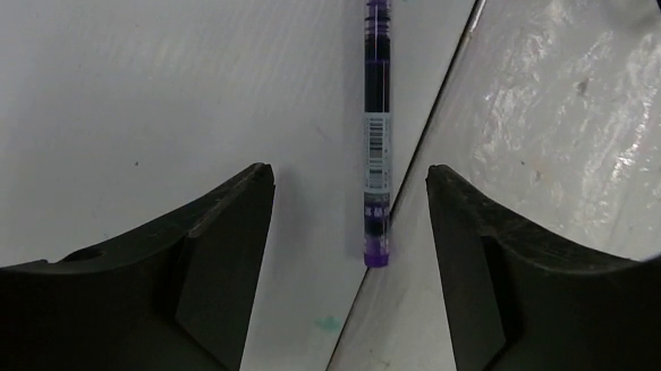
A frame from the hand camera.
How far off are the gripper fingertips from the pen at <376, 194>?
Roughly 0.8in.
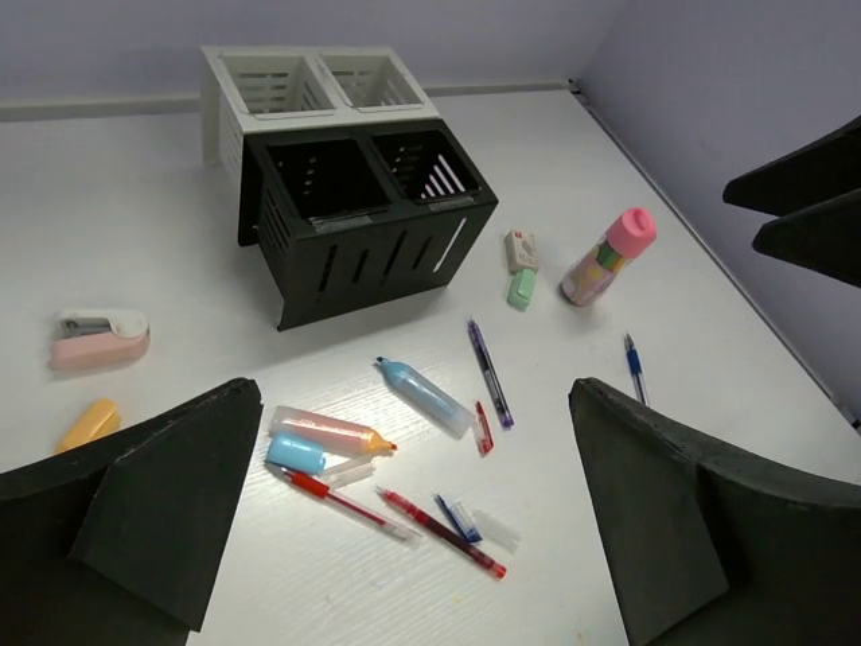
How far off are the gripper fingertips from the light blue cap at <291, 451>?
Roughly 11.2in.
